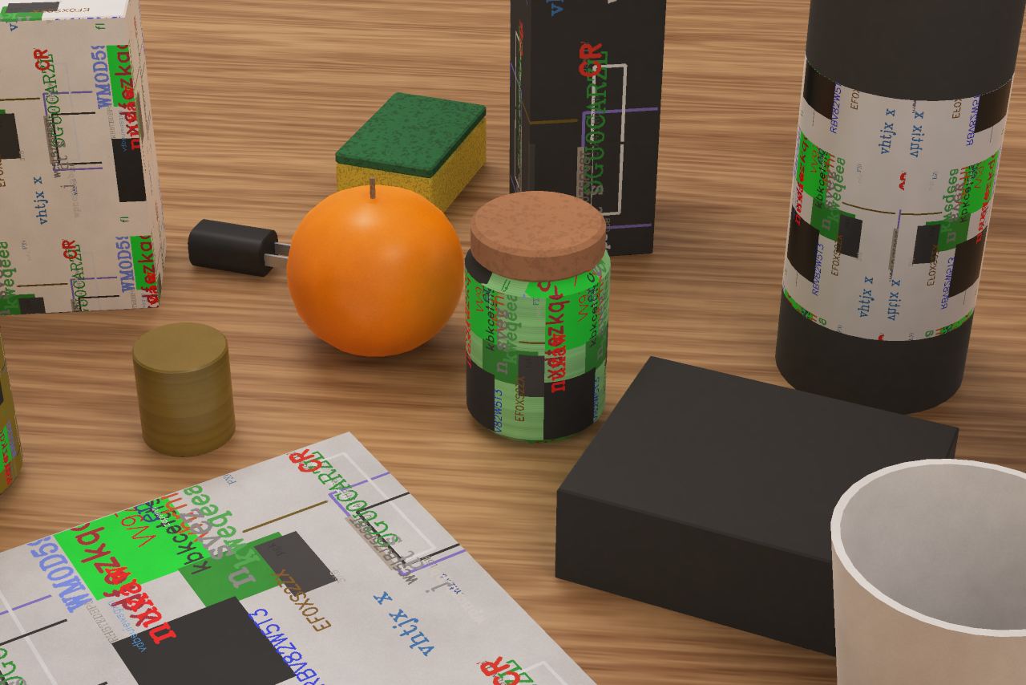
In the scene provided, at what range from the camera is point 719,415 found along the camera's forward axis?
721 millimetres

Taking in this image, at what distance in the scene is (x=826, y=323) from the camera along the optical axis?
2.582 feet

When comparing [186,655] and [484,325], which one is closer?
[186,655]

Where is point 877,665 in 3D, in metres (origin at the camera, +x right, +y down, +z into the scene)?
(0.114, 0.101, 0.554)

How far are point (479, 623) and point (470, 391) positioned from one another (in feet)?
0.45

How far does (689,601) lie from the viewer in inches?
26.72

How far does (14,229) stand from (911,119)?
1.385 feet

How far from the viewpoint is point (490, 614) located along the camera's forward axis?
2.242ft

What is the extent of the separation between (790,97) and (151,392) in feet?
1.65

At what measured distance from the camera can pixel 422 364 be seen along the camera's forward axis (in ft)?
2.74

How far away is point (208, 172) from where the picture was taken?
1004 millimetres

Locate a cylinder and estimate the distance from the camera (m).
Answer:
[184, 389], 0.751 m

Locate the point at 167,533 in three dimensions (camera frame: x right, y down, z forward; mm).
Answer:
(-142, 78, 724)

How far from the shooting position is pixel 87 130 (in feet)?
2.70

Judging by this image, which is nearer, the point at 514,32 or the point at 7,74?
the point at 7,74

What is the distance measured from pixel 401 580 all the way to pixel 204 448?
0.12 meters

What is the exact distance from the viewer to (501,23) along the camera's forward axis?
1196 millimetres

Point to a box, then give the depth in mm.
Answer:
(726, 497), 674 mm

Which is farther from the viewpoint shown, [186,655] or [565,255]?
[565,255]
